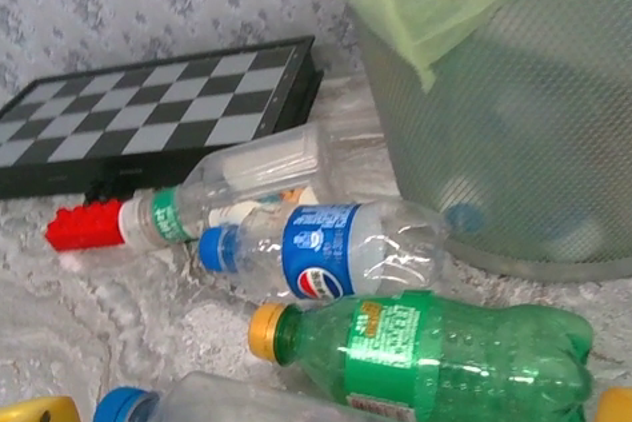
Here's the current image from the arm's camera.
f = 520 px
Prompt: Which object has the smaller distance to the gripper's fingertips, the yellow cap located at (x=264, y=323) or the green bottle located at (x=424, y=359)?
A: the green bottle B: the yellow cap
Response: A

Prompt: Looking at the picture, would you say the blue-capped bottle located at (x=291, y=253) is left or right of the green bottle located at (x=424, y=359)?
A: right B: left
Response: B

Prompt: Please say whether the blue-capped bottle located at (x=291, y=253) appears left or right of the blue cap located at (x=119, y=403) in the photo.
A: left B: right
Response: B

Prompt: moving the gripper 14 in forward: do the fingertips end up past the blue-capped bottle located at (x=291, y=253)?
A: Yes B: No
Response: A

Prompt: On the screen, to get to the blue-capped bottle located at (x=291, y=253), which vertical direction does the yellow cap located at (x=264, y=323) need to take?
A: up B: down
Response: A

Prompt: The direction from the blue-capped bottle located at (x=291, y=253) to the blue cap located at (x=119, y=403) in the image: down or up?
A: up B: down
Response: B

